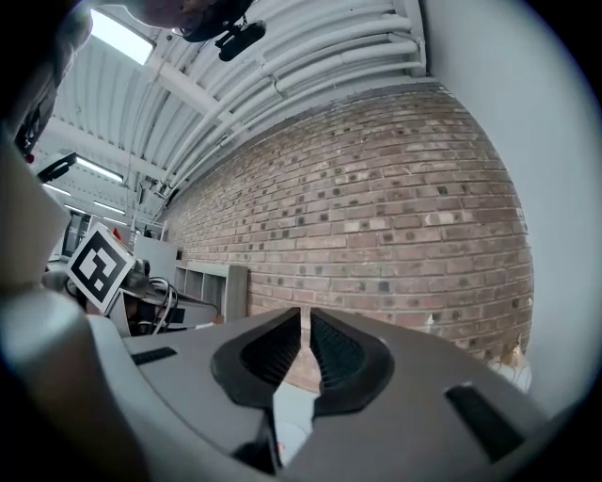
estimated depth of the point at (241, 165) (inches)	45.0
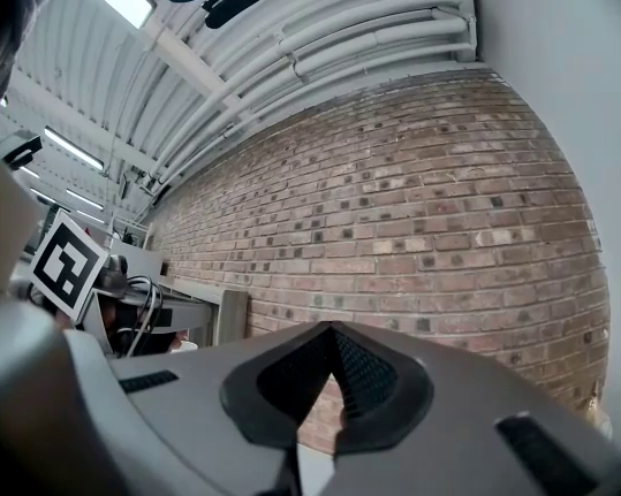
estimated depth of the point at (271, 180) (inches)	36.9
